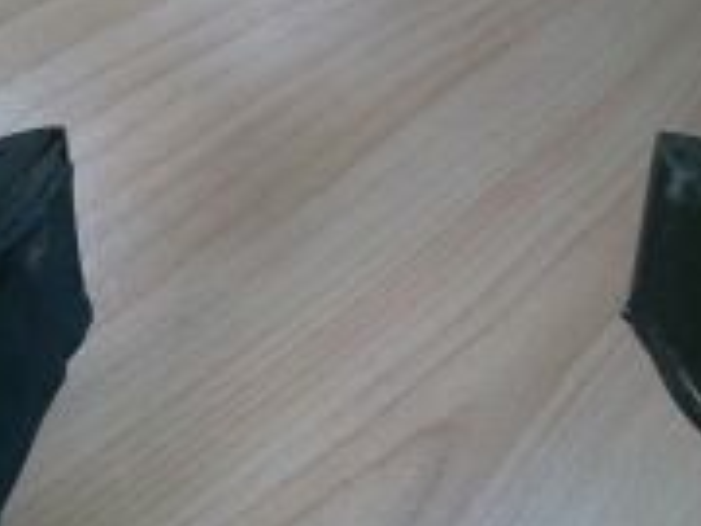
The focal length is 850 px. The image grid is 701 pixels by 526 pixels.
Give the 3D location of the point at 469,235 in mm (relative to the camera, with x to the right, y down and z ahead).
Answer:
(27, -6, 195)

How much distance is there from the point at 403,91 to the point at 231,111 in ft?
0.149

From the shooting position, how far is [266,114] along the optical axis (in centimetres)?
18.1

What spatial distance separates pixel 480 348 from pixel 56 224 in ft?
0.358

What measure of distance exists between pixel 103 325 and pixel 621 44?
6.81 inches

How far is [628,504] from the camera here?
18.9 centimetres

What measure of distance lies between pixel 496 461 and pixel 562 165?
0.080 m

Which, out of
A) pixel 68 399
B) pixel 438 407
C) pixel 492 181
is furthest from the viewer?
pixel 492 181

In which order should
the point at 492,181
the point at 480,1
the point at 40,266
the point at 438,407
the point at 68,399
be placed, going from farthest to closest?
the point at 480,1 > the point at 492,181 > the point at 438,407 > the point at 68,399 > the point at 40,266

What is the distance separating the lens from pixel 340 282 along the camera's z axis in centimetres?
17.5

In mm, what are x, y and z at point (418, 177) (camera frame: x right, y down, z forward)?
(15, -20, 194)

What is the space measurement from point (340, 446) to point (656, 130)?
0.136 meters

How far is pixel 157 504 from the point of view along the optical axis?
0.144 m

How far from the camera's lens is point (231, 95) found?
179mm

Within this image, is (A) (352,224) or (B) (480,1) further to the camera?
(B) (480,1)

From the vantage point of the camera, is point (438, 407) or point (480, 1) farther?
point (480, 1)

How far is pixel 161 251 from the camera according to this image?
6.26 inches

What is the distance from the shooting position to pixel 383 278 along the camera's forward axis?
7.08 inches

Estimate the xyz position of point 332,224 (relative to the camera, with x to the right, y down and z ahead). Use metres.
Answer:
(-0.004, -0.008, 0.179)

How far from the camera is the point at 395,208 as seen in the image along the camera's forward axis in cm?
18.8

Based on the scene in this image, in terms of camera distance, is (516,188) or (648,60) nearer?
(516,188)

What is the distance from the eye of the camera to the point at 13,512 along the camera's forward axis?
0.133m

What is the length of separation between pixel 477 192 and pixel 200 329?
3.04 inches
